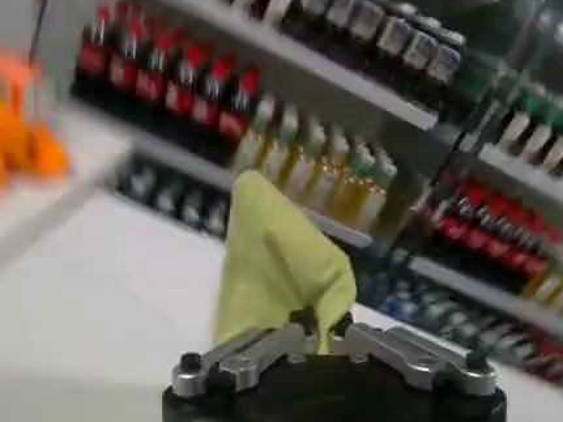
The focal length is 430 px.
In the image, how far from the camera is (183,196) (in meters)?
1.239

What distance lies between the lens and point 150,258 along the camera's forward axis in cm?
54.1

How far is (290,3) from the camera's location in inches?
40.27

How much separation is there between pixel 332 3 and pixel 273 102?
0.960ft

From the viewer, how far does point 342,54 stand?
3.529 feet

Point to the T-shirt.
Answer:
(278, 264)

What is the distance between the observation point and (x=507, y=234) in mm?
1229

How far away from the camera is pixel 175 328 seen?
454 millimetres

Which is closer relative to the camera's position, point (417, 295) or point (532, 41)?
point (532, 41)

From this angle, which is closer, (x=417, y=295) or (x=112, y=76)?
(x=112, y=76)

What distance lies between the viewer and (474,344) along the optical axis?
4.299ft

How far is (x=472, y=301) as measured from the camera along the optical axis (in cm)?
151.1

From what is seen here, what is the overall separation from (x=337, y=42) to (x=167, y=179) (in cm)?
61.1

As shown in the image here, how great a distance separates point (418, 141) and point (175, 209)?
0.683m

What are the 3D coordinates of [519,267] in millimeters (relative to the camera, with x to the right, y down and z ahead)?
(708, 167, 1258)

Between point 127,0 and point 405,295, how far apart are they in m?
1.227

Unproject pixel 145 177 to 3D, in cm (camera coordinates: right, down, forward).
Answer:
(-37.4, -9.4, 119.9)

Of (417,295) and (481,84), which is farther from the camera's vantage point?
(417,295)
